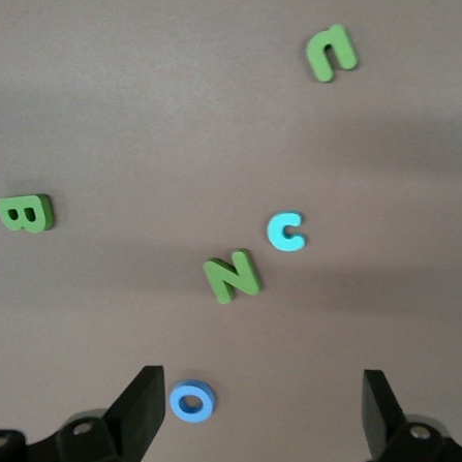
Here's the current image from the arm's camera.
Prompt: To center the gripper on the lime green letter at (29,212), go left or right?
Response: left

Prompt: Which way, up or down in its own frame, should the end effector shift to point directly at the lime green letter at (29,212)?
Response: up

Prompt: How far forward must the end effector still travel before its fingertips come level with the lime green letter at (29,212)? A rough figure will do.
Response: roughly 11 cm

